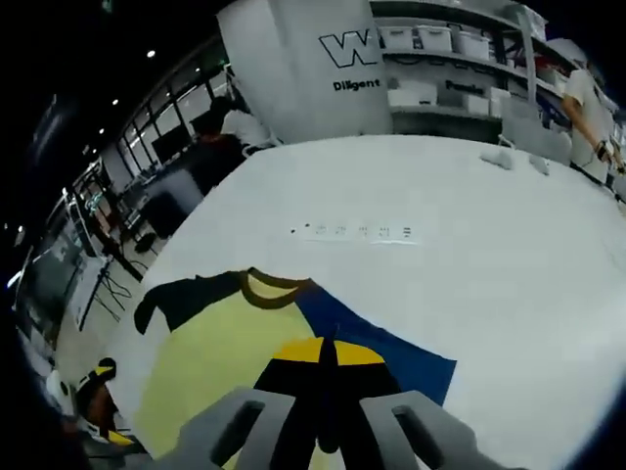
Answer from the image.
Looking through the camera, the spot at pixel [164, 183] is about 1.745 m away.
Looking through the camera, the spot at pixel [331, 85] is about 1.839 m away.
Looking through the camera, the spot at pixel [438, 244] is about 0.325 m away.
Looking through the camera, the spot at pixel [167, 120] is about 2.771 m away.
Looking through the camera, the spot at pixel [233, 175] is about 0.792 m away.
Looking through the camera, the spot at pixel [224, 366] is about 0.246 m away.
